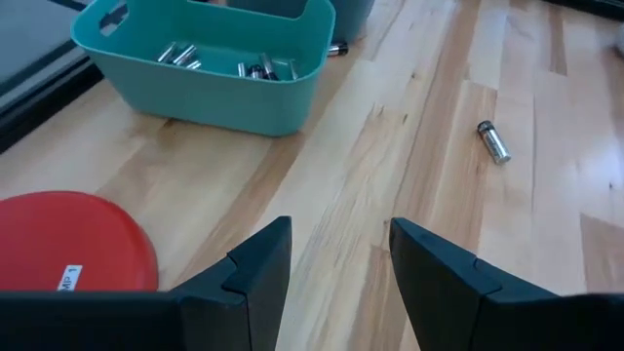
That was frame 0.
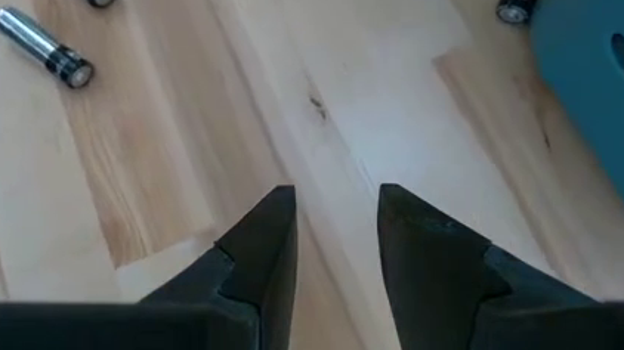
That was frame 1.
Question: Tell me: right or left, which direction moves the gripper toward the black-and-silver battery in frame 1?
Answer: left

